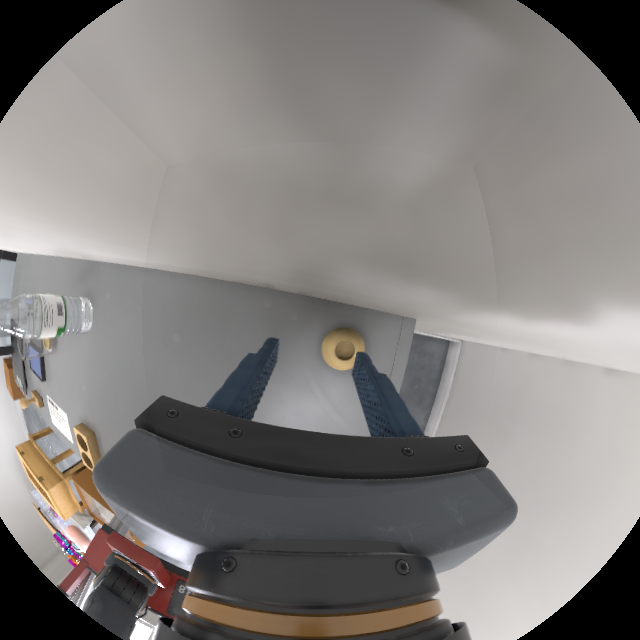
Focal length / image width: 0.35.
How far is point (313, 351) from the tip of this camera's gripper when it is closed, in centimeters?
5.1

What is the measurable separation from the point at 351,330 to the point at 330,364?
1.75 inches

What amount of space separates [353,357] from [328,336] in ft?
0.118

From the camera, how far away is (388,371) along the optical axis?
259 mm

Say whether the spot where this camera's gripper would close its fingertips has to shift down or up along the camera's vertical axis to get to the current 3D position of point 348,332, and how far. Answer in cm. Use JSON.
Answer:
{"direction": "up", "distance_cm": 2.1}

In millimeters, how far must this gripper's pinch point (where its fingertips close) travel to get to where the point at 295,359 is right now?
58

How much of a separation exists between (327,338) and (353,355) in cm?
3.4

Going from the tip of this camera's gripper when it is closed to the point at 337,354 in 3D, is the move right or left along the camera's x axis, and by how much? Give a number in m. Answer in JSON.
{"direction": "right", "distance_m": 0.023}

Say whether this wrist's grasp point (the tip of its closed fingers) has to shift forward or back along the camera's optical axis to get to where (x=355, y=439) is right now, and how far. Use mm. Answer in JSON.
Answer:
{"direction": "back", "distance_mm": 135}

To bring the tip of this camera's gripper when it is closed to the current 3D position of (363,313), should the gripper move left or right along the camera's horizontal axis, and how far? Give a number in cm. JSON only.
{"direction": "right", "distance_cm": 5.3}

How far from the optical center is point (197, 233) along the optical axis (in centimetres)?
7.4

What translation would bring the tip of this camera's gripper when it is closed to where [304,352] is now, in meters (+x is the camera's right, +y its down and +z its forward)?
(-0.014, 0.003, 0.051)

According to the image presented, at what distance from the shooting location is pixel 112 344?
0.816ft

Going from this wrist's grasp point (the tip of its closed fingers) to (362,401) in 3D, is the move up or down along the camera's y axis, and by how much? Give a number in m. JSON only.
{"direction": "down", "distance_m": 0.025}

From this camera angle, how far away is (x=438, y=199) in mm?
29

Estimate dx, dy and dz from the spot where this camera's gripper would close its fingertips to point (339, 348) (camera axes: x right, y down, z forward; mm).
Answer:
(25, -3, 43)

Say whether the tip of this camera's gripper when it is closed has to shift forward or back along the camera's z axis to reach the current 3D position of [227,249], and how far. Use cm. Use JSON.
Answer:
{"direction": "back", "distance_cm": 10.9}

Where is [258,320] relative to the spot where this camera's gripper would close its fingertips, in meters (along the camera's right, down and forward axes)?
(-0.067, -0.034, 0.049)

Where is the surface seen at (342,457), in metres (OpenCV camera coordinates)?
(0.007, 0.043, 0.061)

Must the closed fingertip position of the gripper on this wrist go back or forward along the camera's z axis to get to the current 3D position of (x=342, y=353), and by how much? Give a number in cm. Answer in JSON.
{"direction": "forward", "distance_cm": 4.3}
